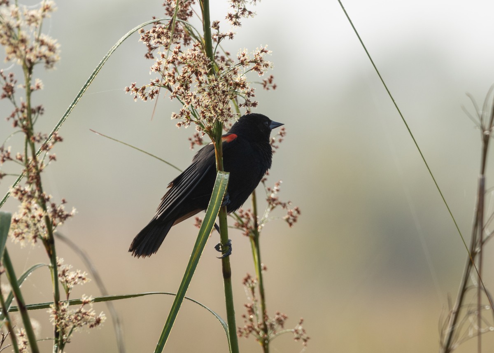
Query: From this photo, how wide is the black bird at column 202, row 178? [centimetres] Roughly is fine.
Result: 7
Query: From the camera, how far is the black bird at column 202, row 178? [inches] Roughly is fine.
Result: 27
